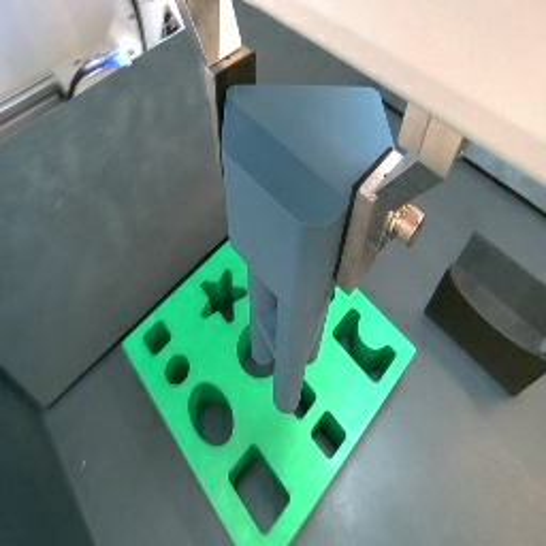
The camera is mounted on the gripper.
Input: Next: the spot at (84, 397) or the spot at (425, 178), which is closer to the camera? Answer in a sentence.
Output: Comparing the spot at (84, 397) and the spot at (425, 178), the smaller distance from the camera belongs to the spot at (425, 178).
Input: Next: the spot at (389, 28) or the green board at (248, 459), which is closer to the camera? Answer in a sentence.
Output: Comparing the spot at (389, 28) and the green board at (248, 459), the smaller distance from the camera belongs to the spot at (389, 28).
Input: Next: the spot at (461, 335) or the spot at (62, 30), which is closer to the camera? Answer in a sentence.
Output: Comparing the spot at (461, 335) and the spot at (62, 30), the smaller distance from the camera belongs to the spot at (461, 335).
